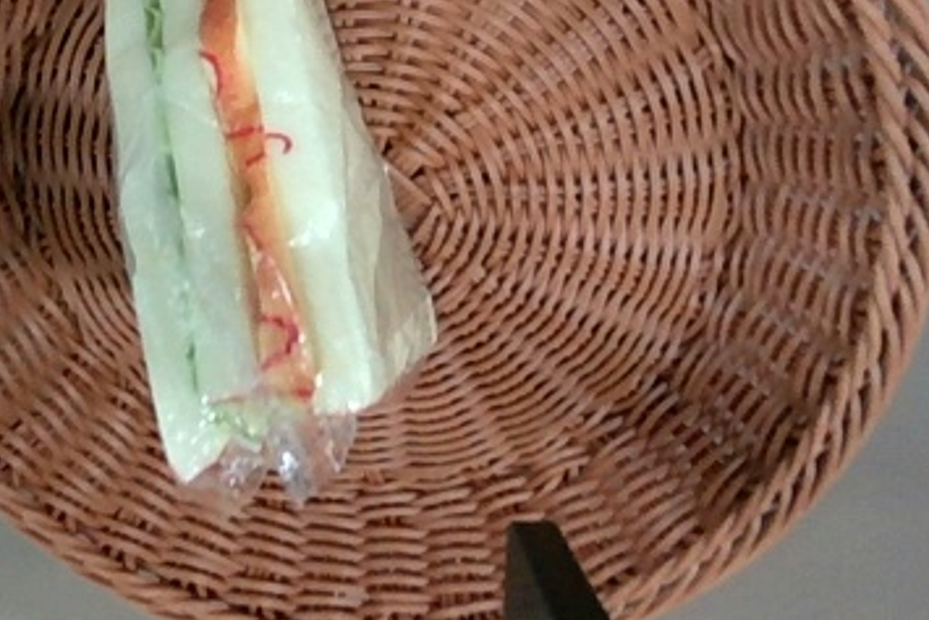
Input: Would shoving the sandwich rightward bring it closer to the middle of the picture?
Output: yes
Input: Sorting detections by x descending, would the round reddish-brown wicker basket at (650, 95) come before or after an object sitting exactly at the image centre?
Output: before
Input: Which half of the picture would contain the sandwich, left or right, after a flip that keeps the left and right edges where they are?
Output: left
